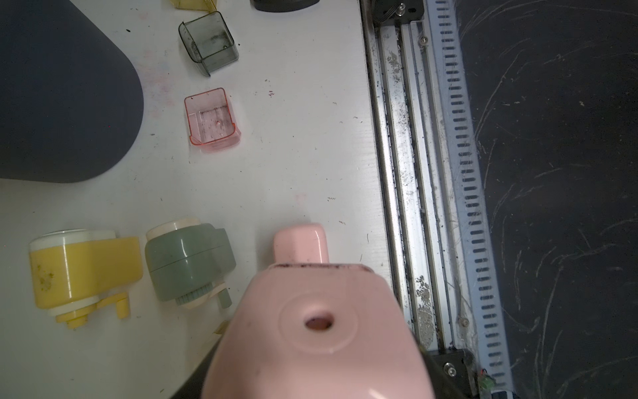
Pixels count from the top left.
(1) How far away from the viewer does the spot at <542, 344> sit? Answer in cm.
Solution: About 28.1 centimeters.
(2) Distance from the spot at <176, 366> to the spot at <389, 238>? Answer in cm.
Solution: About 30.6 centimeters.
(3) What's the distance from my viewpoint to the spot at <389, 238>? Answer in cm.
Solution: About 29.7 centimeters.
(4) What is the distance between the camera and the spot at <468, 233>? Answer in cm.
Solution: About 29.2 centimeters.
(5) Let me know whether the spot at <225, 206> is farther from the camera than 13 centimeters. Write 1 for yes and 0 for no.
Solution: 1
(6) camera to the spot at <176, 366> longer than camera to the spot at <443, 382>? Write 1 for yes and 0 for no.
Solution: 1
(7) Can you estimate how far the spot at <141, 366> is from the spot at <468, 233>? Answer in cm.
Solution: About 44.3 centimeters.
